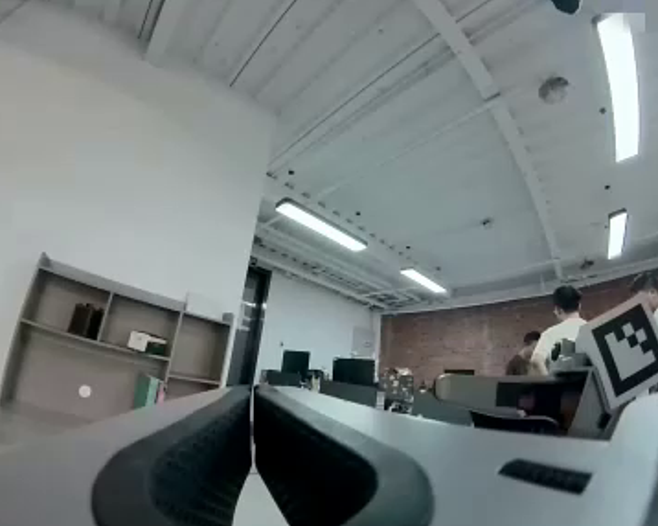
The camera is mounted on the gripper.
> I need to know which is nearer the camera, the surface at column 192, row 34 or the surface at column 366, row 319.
the surface at column 192, row 34
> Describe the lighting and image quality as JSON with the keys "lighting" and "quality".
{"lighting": "indoor, from bright strip lights on the ceiling", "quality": "somewhat soft and low in detail, with muted colours and wide-angle distortion"}
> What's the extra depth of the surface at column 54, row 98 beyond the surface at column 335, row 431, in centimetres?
73.8 cm
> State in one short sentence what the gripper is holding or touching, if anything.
The gripper doesn't appear to be holding anything.
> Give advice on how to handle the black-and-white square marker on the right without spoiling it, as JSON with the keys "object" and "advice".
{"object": "black-and-white square marker", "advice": "Hold it by its edges and avoid bending, smudging or covering the printed pattern."}
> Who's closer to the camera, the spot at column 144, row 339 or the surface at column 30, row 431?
the surface at column 30, row 431
